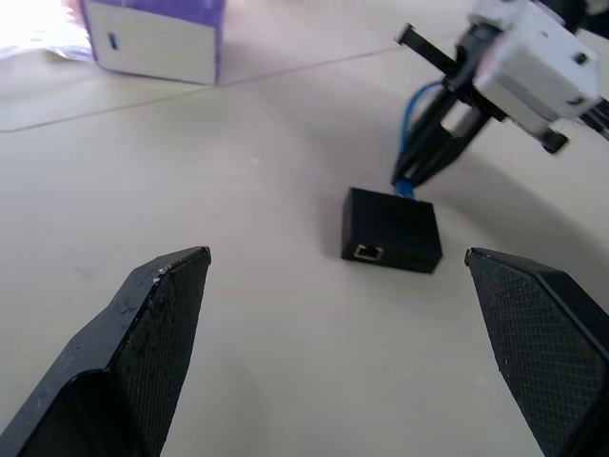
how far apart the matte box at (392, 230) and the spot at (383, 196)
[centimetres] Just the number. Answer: 2.6
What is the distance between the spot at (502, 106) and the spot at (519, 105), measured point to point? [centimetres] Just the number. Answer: 0.7
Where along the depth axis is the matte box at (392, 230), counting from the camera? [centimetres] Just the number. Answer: 21.2
